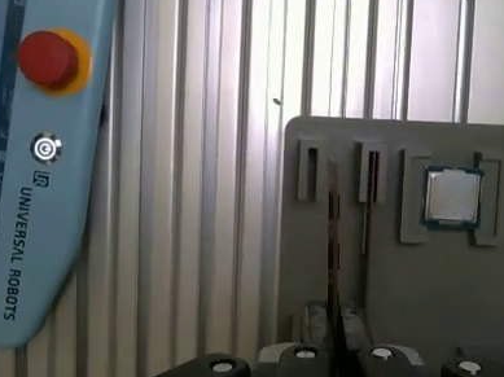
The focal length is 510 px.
gripper opening for the square silver processor chip: 3.2 centimetres.
estimated depth of the square silver processor chip: 31.3 centimetres.
